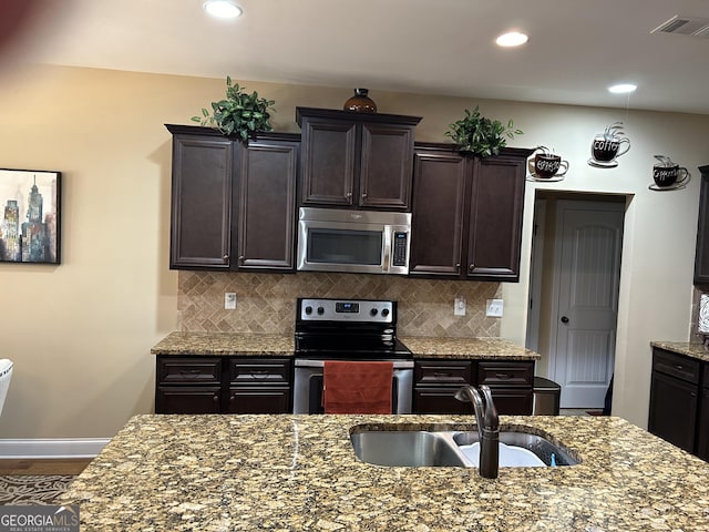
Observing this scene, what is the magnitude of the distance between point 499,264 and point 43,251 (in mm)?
3208

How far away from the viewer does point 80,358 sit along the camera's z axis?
3441mm

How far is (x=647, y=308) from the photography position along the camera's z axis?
3.88 meters

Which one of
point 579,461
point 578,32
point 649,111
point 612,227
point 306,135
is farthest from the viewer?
point 612,227

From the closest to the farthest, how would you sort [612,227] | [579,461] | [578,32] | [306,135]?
[579,461], [578,32], [306,135], [612,227]

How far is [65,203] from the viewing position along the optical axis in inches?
133

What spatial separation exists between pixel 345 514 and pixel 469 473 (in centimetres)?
42

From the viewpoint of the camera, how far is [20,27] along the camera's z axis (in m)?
0.66

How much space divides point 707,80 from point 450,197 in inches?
70.0

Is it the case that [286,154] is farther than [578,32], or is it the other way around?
[286,154]

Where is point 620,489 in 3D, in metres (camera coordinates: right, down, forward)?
(0.70, 0.59, 1.26)

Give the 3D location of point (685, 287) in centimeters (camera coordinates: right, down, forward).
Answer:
(270, 18, 391)

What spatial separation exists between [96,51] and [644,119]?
4.03 meters

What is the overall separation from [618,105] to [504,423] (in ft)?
10.1

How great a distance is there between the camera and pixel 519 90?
3445 millimetres

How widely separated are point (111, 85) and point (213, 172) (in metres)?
1.05

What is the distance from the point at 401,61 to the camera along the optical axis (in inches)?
118

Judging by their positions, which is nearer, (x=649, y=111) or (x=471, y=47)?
(x=471, y=47)

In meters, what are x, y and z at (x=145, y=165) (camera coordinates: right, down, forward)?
(-1.50, -0.72, 3.44)

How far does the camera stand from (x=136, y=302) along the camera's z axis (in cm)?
347

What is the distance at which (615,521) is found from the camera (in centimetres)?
110

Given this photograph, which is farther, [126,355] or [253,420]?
[126,355]

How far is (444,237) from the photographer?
337cm
